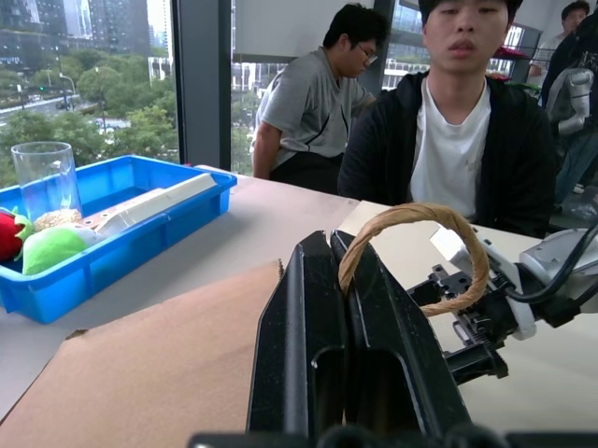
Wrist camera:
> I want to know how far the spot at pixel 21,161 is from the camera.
Close to 42.6 cm.
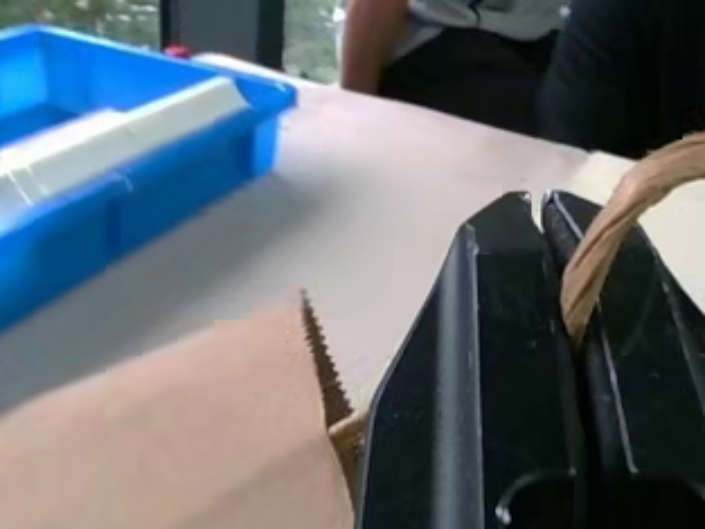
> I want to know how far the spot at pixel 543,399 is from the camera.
Close to 6.3 cm.
